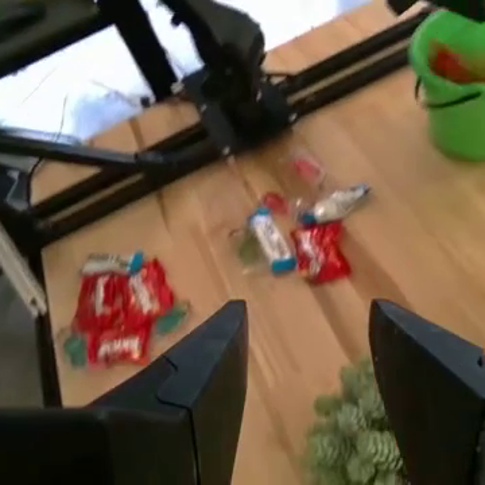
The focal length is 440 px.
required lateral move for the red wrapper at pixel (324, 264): Right.
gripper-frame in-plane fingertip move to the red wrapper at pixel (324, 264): 4.7 cm right and 14.6 cm down.
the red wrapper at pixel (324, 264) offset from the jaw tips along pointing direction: 36.9 cm.
